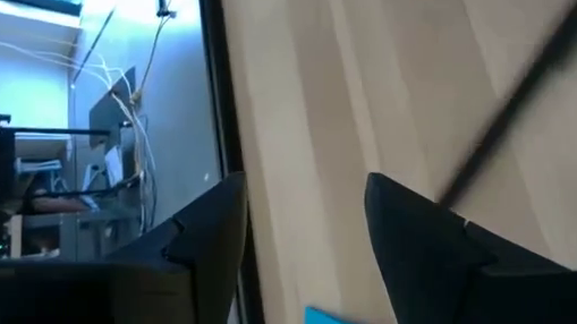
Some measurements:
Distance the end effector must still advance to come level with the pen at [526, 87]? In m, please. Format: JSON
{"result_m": 0.087}
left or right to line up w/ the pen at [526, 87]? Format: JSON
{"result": "right"}
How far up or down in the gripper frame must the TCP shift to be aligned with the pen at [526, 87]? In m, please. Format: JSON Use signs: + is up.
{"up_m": 0.009}
